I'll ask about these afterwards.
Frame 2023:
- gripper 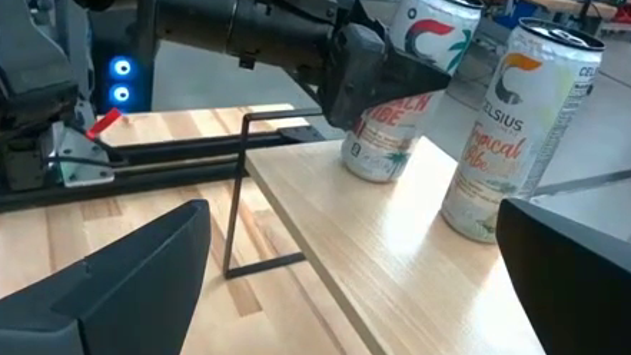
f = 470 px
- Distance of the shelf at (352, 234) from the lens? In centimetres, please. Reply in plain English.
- The depth is 33.3 cm.
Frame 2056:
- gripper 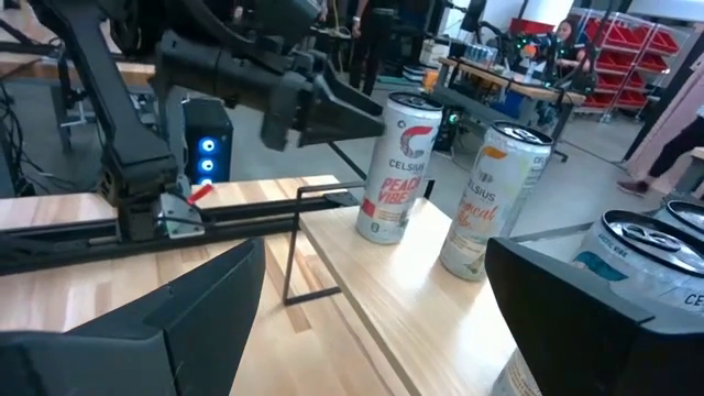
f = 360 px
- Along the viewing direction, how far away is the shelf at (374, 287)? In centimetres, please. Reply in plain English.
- Somewhere near 33.7 cm.
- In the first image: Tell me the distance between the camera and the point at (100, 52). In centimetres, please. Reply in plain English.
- Estimated at 183.5 cm.
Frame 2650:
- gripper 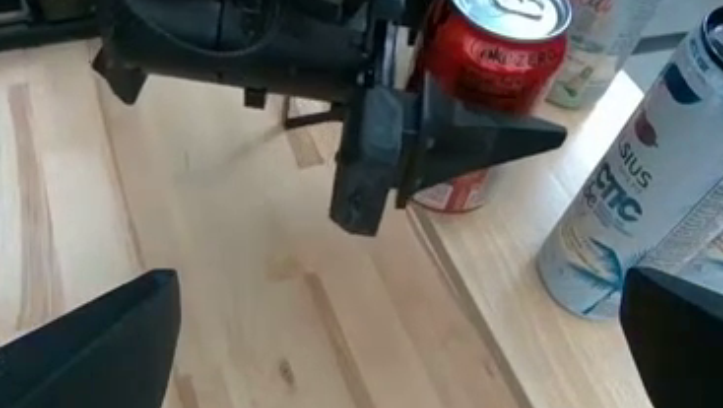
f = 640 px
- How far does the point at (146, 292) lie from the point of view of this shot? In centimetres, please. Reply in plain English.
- It's 9.4 cm away.
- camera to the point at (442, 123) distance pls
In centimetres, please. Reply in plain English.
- Depth: 25.7 cm.
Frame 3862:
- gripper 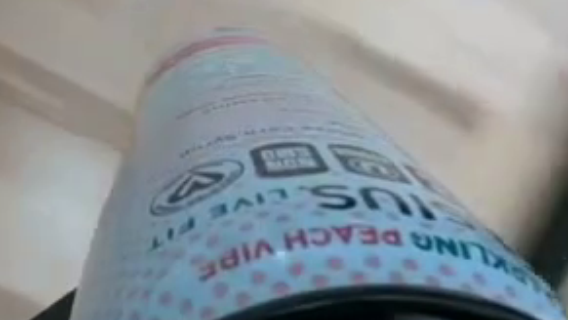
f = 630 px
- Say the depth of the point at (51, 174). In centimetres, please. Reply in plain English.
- Roughly 28.1 cm.
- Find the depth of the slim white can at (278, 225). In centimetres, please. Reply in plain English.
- The slim white can at (278, 225) sits about 6.9 cm away.
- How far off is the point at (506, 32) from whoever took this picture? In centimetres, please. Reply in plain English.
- 29.9 cm or so.
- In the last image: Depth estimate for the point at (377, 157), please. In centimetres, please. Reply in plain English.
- It's 8.8 cm away.
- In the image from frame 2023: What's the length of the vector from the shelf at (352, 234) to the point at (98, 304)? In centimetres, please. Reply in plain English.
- About 27.6 cm.
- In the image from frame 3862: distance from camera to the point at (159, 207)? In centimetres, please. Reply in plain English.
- 8.3 cm, roughly.
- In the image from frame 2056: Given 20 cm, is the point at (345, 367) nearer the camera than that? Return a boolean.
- false
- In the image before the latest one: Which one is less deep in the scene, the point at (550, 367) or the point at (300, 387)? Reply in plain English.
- I'd say the point at (550, 367).
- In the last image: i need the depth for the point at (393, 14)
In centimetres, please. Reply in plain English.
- Looks like 29.2 cm.
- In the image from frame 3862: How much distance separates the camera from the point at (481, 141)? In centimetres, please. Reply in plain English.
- Roughly 30.2 cm.
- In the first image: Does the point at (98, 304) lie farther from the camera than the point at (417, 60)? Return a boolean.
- false
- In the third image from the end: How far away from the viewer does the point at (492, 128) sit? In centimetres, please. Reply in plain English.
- 32.0 cm.
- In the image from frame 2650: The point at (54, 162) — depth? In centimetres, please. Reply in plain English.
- Looks like 50.9 cm.
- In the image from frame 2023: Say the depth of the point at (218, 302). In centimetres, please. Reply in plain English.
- Maybe 44.3 cm.
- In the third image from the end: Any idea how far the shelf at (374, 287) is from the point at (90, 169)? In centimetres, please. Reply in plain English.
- My estimate is 240.4 cm.
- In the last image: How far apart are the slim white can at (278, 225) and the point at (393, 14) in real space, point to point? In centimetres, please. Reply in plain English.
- Roughly 24.0 cm.
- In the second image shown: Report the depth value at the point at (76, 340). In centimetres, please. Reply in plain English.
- 4.1 cm, roughly.
